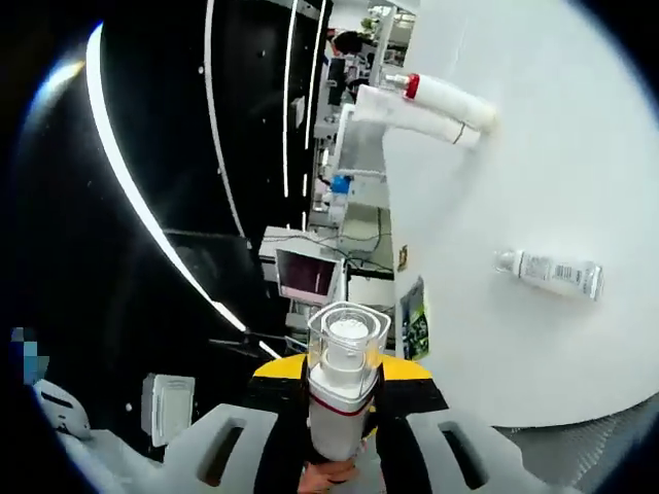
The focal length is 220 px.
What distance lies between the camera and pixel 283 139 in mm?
4199

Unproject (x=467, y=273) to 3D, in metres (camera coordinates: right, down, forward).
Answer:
(0.171, 0.020, 0.264)

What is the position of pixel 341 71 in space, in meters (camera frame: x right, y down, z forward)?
(-0.042, -3.902, 3.294)

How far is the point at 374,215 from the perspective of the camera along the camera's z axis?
153.34 inches

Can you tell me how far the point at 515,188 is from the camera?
0.179 meters

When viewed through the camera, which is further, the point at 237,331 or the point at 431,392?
the point at 237,331

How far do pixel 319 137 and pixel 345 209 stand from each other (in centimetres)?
310.0

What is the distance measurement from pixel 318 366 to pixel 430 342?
301 millimetres

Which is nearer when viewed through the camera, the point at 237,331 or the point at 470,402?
the point at 470,402

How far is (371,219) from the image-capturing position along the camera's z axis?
3871mm

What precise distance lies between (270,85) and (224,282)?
4.051 metres

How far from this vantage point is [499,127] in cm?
19.0

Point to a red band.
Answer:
(346, 414)

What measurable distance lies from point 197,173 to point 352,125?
7.585ft

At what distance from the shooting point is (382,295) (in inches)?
80.00

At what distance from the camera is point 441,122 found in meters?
0.236

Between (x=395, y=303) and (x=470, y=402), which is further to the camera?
(x=395, y=303)

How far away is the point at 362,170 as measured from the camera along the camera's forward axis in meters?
1.238
